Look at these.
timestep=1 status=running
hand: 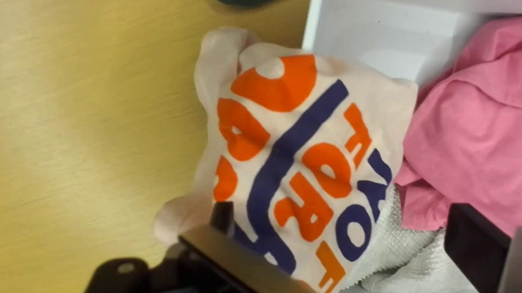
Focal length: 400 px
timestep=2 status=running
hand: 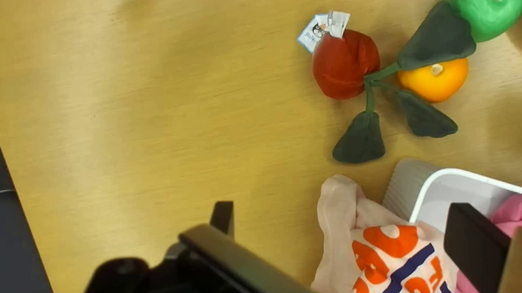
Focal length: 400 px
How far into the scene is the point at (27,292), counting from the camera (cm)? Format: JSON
{"value_cm": 85.4}
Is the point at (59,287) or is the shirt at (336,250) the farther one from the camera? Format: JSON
{"value": "point at (59,287)"}
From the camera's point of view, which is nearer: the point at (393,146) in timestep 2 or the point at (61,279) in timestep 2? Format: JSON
{"value": "point at (393,146) in timestep 2"}
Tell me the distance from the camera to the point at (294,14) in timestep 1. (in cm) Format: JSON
{"value_cm": 35.4}
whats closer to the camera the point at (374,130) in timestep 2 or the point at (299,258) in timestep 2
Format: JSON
{"value": "point at (374,130) in timestep 2"}
